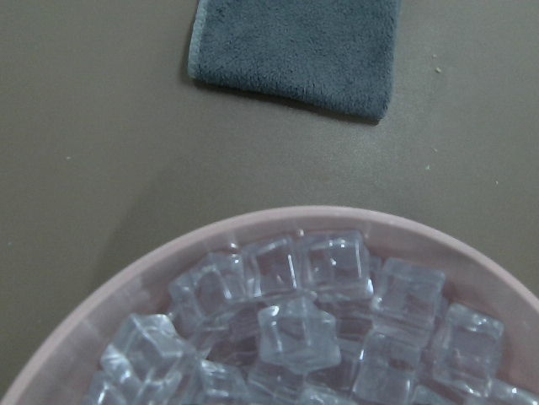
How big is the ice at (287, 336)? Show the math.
Actual size: about 3.0 cm
Edges: (260, 341), (334, 330)
Apparent size = sqrt((334 - 260)^2 + (341 - 330)^2) = 75 px
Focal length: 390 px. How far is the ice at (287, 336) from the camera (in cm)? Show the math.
Distance = focal length * actual size / apparent size = 390 * 3.0 / 75 = 15.6 cm
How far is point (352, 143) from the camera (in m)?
0.240
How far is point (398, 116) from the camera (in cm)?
24.8
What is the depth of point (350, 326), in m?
0.161
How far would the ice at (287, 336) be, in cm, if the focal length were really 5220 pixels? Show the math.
Distance = focal length * actual size / apparent size = 5220 * 3.0 / 75 = 208.8 cm
